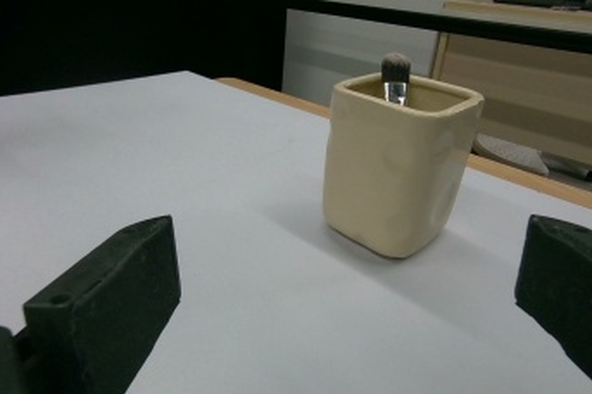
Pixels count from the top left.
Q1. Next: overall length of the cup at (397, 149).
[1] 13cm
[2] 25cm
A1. 1

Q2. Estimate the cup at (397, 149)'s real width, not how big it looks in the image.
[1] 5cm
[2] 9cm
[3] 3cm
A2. 2

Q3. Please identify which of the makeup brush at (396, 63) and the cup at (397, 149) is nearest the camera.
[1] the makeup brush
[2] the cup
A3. 2

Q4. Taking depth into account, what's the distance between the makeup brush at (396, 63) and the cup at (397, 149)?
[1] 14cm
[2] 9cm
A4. 2

